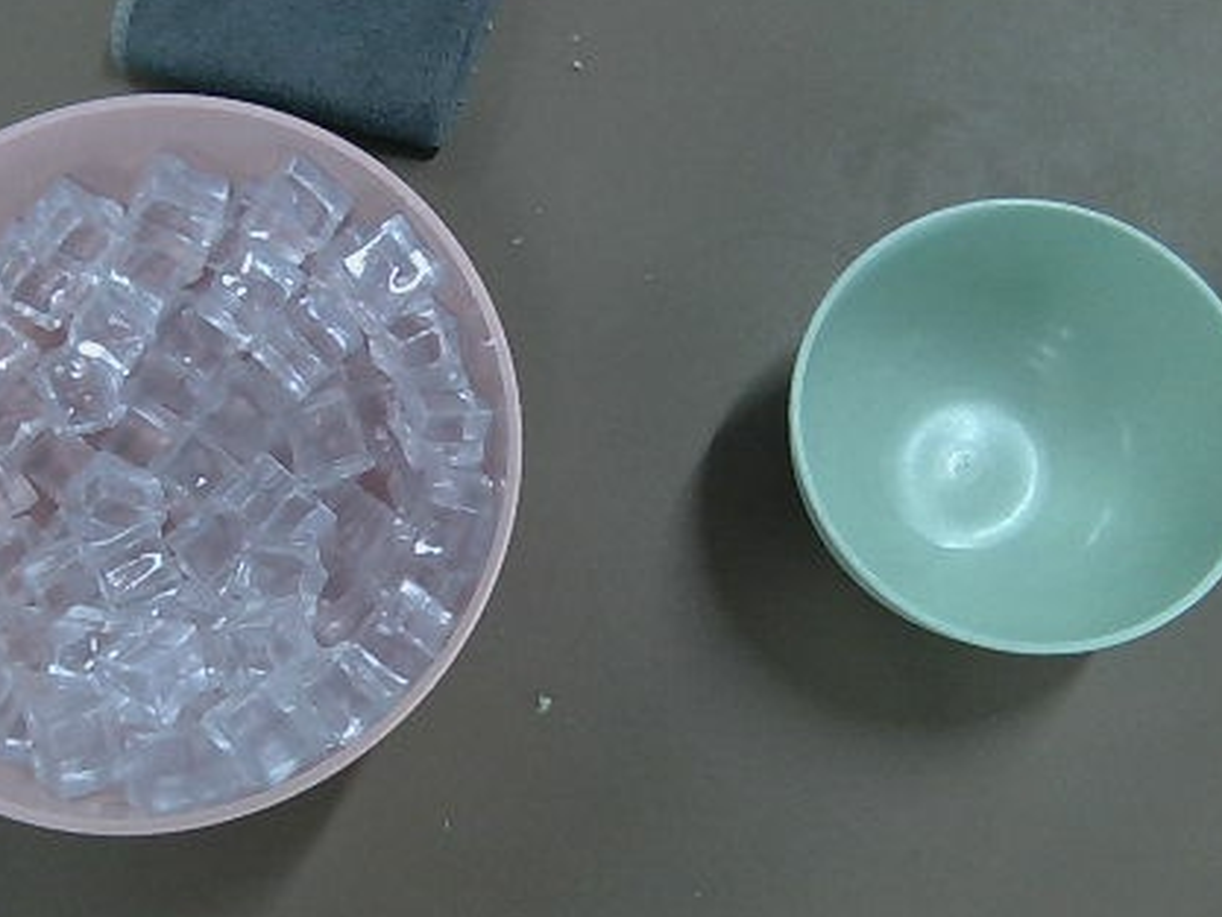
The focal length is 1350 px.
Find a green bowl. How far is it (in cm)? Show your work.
Location: (1032, 423)
Opposite edges: (1030, 200), (1030, 651)
Size in pixels = 651 - 200 = 451 px
True size ~ 13.2 cm
Depth = focal length * true size / size in pixels = 1350 * 13.2 / 451 = 39.5 cm
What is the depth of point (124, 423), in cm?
40.7
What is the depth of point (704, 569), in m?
0.437
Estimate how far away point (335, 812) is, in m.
0.427
